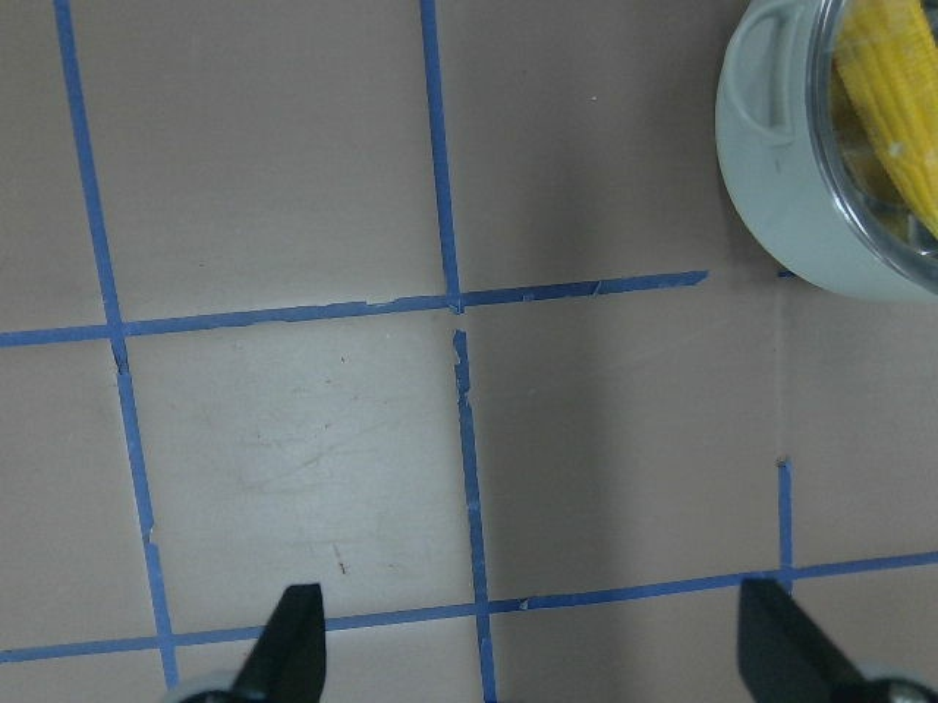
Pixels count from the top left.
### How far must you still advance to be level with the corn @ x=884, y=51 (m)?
0.251

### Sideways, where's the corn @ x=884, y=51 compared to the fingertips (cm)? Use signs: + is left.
-22.0

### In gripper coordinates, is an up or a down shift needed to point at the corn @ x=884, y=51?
up

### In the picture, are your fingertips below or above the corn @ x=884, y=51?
below

